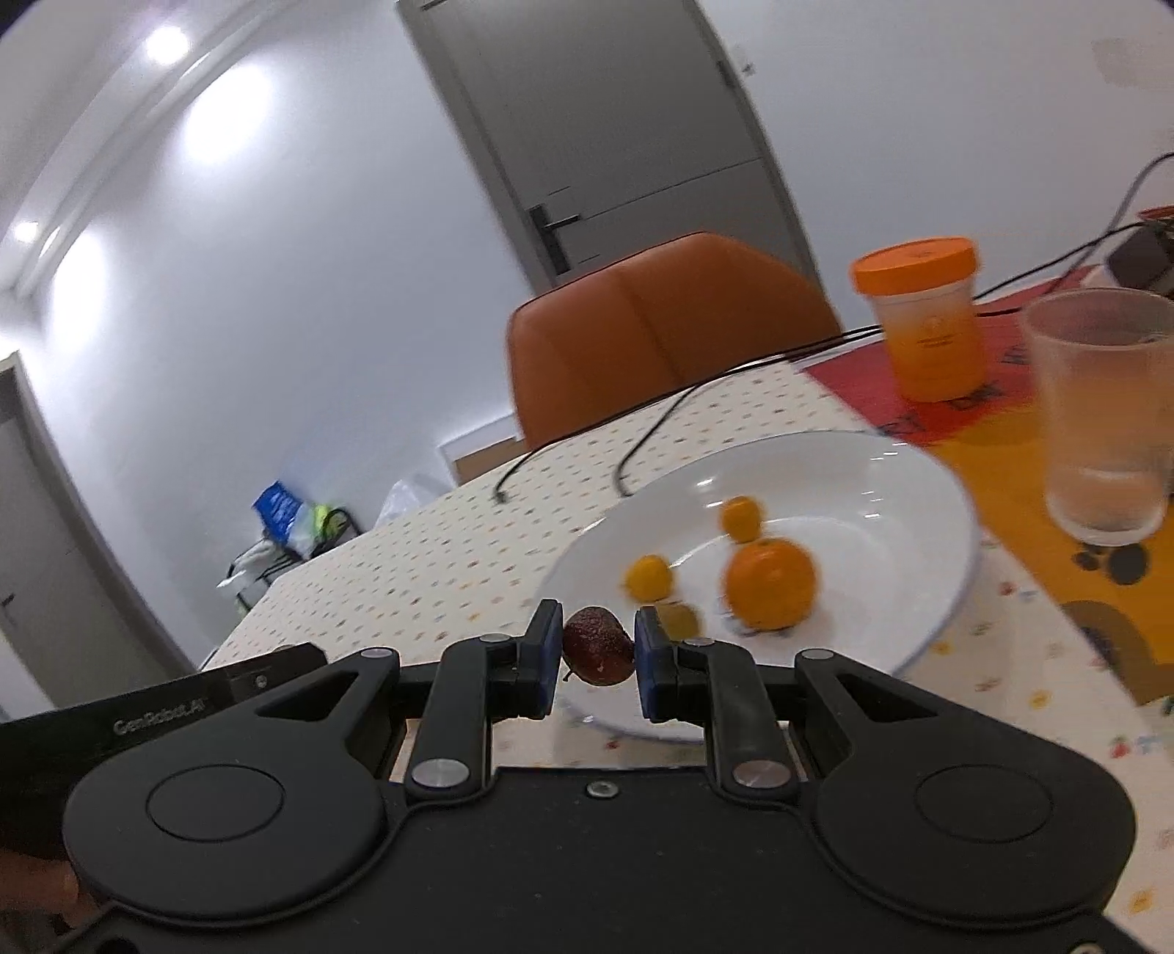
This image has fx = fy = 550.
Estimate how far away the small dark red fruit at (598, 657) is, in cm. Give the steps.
Real size ~ 1.9 cm
Edges: (598, 607), (598, 686)
Size in the image = 686 - 607 = 79 px
Distance from the camera = focal length * real size / size in the image = 550 * 1.9 / 79 = 13.2 cm
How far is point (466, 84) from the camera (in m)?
1.347
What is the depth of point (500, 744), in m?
0.236
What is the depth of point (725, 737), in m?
0.065
